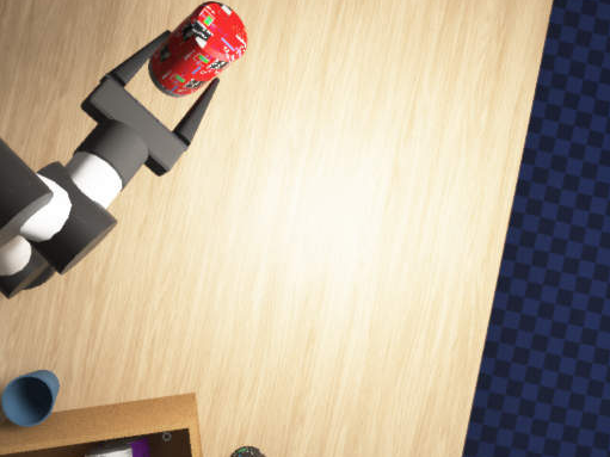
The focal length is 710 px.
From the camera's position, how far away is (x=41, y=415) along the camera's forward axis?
103.9 centimetres

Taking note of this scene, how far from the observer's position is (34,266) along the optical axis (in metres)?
0.967

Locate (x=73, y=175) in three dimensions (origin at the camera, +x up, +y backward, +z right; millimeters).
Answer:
(56, -731, -245)

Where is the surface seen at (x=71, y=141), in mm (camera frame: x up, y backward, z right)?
(141, -1112, -377)

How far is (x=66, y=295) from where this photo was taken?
111.2 cm

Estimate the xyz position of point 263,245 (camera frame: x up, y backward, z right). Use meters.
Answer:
(-0.027, -1.158, -0.069)

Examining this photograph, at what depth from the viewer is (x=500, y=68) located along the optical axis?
1.217 metres

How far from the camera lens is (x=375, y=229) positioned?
1.185 metres

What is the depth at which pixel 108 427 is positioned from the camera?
0.983 meters

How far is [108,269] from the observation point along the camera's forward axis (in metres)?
1.121

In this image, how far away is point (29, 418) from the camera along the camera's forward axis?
1.036 m

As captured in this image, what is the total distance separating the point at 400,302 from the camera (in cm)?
119.1
